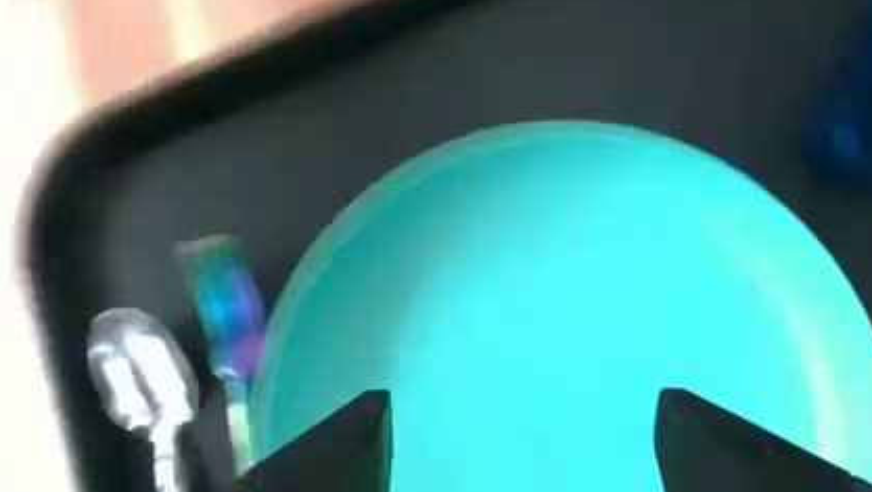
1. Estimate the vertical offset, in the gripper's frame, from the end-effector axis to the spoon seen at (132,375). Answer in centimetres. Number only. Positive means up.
-8.6
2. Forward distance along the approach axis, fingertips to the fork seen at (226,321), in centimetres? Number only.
20.3
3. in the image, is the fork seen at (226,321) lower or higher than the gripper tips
higher
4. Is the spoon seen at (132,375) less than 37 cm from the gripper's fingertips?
yes
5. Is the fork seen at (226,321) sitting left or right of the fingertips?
left
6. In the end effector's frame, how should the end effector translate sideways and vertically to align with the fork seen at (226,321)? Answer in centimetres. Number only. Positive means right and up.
(-12.7, -6.2)
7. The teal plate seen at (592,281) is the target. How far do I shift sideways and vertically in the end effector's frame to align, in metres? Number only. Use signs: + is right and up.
(0.041, -0.034)
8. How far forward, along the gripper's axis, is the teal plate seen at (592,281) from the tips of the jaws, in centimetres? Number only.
18.0
